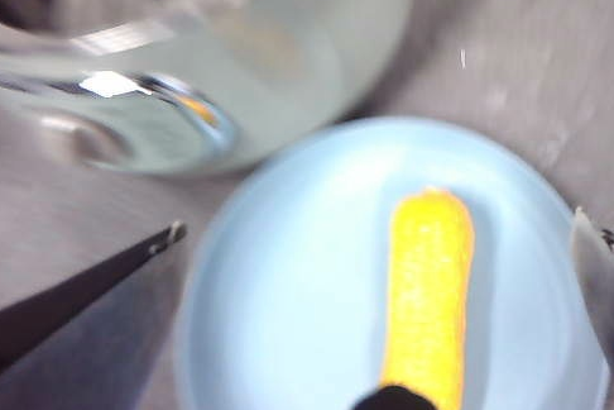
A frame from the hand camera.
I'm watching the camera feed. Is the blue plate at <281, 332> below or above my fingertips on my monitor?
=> below
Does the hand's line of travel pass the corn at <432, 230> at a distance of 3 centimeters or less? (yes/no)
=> no
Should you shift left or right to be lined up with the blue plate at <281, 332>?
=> left
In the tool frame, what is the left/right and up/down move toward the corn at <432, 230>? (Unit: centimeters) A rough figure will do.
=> right 2 centimeters and down 7 centimeters
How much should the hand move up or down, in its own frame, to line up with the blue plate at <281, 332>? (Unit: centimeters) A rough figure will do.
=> down 13 centimeters
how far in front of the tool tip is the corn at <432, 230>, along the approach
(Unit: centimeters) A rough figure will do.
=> approximately 11 centimeters
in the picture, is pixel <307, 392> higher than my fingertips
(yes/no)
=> no
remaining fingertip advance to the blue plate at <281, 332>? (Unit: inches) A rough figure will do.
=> approximately 4 inches
